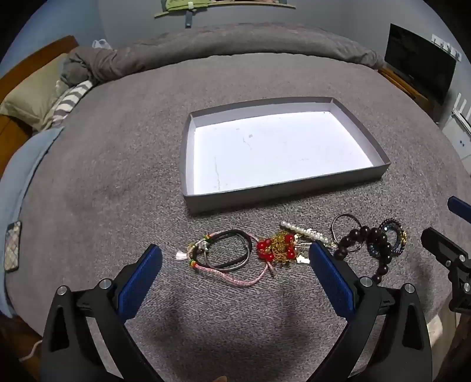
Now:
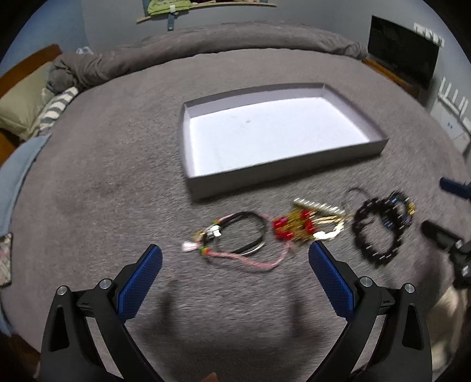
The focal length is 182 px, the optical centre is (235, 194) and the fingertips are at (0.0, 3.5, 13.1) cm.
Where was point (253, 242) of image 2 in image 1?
[237, 259]
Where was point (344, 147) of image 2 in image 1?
[340, 173]
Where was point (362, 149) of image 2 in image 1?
[360, 173]
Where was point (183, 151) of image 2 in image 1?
[184, 164]
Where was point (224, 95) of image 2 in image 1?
[231, 106]
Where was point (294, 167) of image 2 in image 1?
[287, 190]
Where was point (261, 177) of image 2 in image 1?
[255, 198]
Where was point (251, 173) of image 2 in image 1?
[245, 194]
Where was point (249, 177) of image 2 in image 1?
[242, 198]
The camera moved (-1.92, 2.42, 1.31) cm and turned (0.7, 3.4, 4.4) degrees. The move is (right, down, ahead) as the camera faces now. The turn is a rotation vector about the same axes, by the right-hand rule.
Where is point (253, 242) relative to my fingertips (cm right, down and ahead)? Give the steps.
In image 1: (237, 259)
Lens distortion: small
Without the rotation = (237, 259) rotated by (-0.7, -3.4, -4.4) degrees = (231, 262)
Disparity in x = 231 − 253 = -22 px
Pixels from centre = 231 − 235 = -4 px
Depth = (focal length × move right − pixels from centre × move ahead) ÷ disparity = (182 × (-1.92) − (-4) × 1.31) ÷ (-22) = (-349.44 − (-5.24)) ÷ (-22) = -344.2 ÷ (-22) = 15.6 cm
Right of the camera ≈ 1.6 cm
Down from the camera ≈ 4.3 cm
Offset = (right, down, depth) − fingertips = (1.6, 4.3, 15.6) − (0.0, 3.5, 13.1) = (1.6, 0.8, 2.5) cm
Between the fingers? no
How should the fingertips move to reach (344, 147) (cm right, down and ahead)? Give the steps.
In image 1: (340, 173)
Lens distortion: too large to triangulate
Depth by eye ≈ 18.0 cm
Right of the camera ≈ 12.8 cm
Down from the camera ≈ -5.5 cm
Offset = (right, down, depth) − fingertips = (12.8, -5.5, 18.0) − (0.0, 3.5, 13.1) = (12.8, -9.0, 4.9) cm
Between the fingers? no
